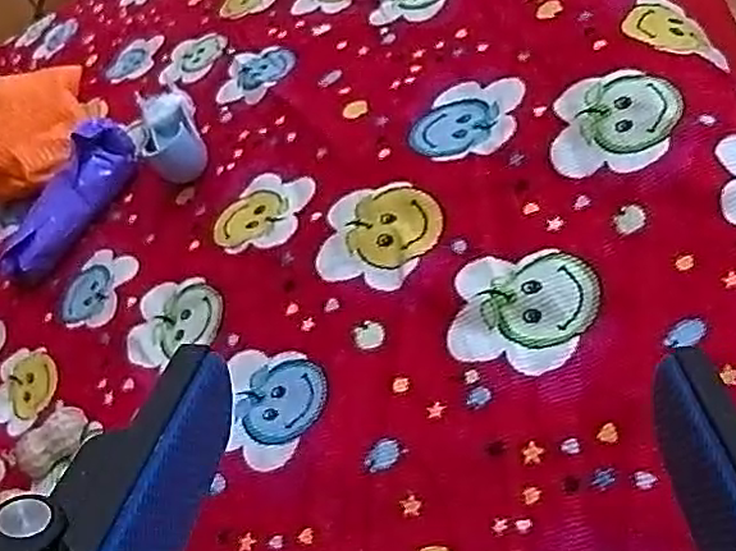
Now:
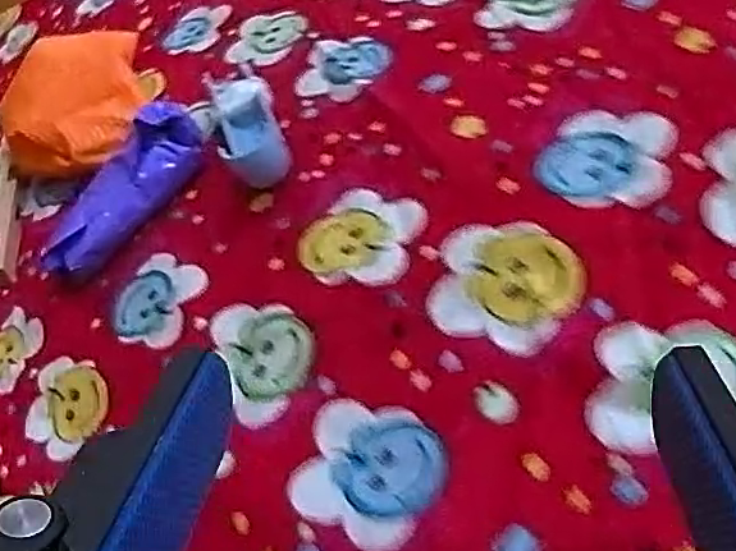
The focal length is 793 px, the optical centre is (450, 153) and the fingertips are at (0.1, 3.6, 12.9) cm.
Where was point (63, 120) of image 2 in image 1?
[17, 146]
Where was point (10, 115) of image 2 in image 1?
out of view
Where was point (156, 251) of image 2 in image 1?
[98, 249]
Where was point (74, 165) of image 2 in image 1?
[28, 184]
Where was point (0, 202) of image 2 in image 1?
out of view
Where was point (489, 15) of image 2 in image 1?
[378, 14]
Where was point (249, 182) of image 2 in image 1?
[172, 179]
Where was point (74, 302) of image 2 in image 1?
[30, 301]
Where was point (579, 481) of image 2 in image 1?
[438, 396]
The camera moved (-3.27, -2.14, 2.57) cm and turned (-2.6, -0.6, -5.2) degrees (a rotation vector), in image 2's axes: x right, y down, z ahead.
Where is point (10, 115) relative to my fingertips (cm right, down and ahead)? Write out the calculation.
Match in image 1: out of view, so can't triangulate
Depth by eye ≈ 30.5 cm
Right of the camera ≈ -19.0 cm
Down from the camera ≈ -1.6 cm
From the fingertips = (right, down, depth) - fingertips = (-19.0, -1.6, 30.5) - (0.1, 3.6, 12.9) = (-19.1, -5.2, 17.6) cm
Between the fingers? no
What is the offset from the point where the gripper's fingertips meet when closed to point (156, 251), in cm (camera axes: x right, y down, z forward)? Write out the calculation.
Match in image 1: (98, 249)
Lens distortion: significant, but it mostly cancels in the depth
With the camera's turn undone = (98, 249) rotated by (2.6, 0.6, 5.2) degrees = (104, 181)
Disparity in y = 181 - 251 = -70 px
Pixels from centre = 181 - 153 = 28 px
Depth = (focal length × move down - pixels from centre × move ahead) / disparity = (793 × (-2.14) - 28 × 2.57) / (-70) = (-1697.02 - 71.96) / (-70) = -1768.98 / (-70) = 25.3 cm
Right of the camera ≈ -9.9 cm
Down from the camera ≈ 3.3 cm
From the fingertips = (right, down, depth) - fingertips = (-9.9, 3.3, 25.3) - (0.1, 3.6, 12.9) = (-10.0, -0.3, 12.4) cm
Between the fingers? no
